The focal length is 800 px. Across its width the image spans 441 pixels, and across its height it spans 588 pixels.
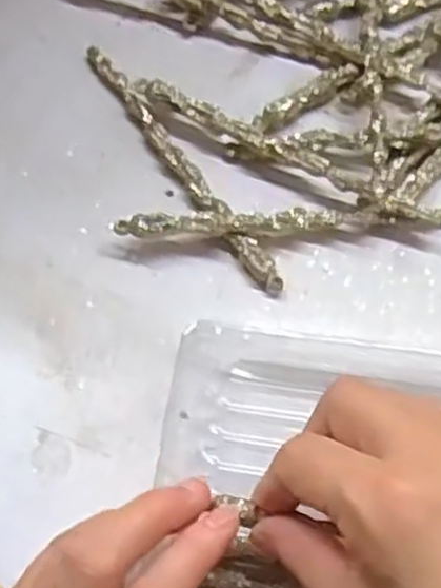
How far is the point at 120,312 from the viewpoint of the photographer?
1.179 feet

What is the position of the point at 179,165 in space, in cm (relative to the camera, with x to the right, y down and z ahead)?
(-1.9, -5.9, 37.8)

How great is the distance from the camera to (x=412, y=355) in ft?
1.130

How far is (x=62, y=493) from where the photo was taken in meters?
0.331

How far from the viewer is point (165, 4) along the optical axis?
1.367ft

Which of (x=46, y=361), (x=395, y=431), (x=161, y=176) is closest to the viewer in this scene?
(x=395, y=431)

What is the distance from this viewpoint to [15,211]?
0.377 m

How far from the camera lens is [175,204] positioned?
15.00 inches

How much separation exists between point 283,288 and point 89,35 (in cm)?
16.6

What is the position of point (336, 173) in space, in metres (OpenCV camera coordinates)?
(0.052, -0.054, 0.366)

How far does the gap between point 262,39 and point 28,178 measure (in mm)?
134

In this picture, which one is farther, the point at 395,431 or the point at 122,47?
the point at 122,47

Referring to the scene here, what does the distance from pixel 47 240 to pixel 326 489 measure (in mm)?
188

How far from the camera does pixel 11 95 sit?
40.0 cm

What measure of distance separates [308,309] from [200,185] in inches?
3.01

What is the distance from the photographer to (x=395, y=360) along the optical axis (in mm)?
347

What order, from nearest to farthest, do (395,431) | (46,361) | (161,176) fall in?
(395,431) < (46,361) < (161,176)

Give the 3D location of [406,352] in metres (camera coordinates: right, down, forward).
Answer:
(0.080, 0.025, 0.345)

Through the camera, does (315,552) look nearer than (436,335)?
Yes

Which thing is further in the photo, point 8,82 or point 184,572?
point 8,82

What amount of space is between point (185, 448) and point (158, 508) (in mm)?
65

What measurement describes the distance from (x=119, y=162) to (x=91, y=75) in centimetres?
5.0

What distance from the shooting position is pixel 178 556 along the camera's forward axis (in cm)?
26.8
